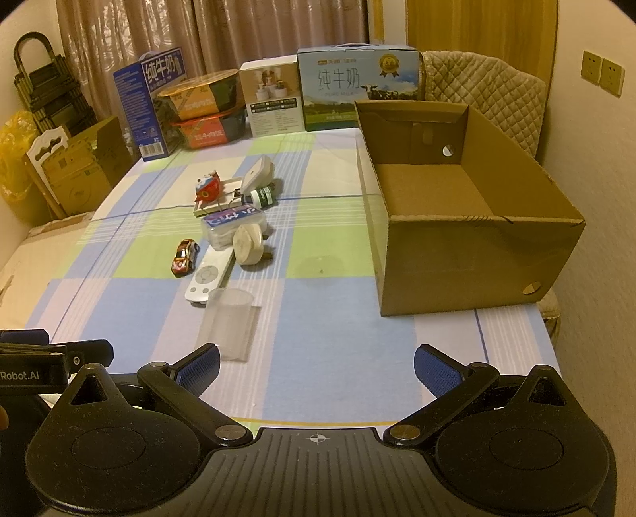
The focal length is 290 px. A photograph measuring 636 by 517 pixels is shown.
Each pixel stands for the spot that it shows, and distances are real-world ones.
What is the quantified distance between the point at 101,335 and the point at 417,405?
1.295 ft

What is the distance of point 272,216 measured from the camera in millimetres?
451

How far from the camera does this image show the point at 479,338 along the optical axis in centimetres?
27.7

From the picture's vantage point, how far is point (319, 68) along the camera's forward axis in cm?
53.4

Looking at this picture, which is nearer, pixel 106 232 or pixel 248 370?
pixel 248 370

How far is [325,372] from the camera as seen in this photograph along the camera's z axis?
0.275m

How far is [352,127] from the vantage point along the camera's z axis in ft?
2.124

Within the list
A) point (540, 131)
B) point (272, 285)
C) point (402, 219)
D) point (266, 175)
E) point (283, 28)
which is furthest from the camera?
point (283, 28)

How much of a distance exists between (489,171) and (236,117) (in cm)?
56.0

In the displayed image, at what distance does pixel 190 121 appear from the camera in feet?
1.934

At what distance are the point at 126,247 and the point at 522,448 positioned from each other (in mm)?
557

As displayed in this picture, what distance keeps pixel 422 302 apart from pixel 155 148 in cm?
72.9

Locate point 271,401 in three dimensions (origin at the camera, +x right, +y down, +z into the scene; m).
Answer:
(-0.043, 0.118, 0.260)

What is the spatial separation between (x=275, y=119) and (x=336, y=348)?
569 mm

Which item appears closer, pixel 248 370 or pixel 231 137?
pixel 248 370

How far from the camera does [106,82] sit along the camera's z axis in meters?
1.228

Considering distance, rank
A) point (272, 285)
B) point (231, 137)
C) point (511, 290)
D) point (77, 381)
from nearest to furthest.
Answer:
point (77, 381), point (511, 290), point (272, 285), point (231, 137)

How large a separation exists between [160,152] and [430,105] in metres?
0.647

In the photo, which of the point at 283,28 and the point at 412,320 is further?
the point at 283,28

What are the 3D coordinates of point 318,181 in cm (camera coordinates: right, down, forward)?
(0.2, -16.4, 50.2)

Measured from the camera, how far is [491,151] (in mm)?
375

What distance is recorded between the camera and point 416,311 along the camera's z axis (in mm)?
303

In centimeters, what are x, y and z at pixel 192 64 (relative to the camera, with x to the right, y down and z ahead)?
(-68.9, -116.7, 123.0)
